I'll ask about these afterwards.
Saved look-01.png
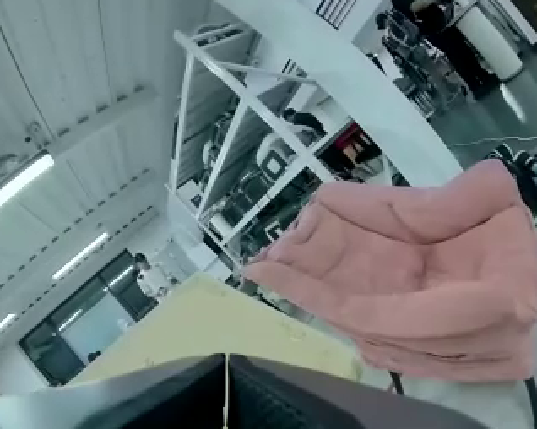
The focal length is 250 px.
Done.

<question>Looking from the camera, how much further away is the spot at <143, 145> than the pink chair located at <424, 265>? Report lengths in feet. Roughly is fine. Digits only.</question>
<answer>9</answer>
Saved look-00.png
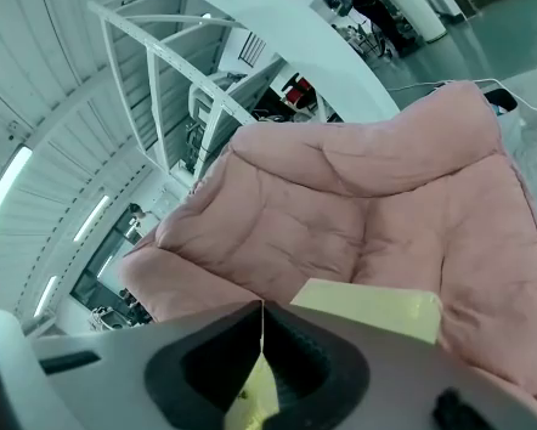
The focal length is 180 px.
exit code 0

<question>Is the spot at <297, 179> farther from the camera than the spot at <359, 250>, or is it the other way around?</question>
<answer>spot at <297, 179></answer>
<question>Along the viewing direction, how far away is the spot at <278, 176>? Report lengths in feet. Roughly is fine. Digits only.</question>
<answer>2</answer>
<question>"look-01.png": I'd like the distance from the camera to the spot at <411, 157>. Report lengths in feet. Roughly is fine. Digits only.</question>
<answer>4</answer>
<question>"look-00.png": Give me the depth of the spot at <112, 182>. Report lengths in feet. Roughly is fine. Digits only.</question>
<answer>11</answer>
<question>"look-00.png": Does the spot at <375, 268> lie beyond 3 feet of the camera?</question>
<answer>No</answer>
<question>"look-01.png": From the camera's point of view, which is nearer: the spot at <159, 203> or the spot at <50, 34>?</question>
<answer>spot at <50, 34></answer>
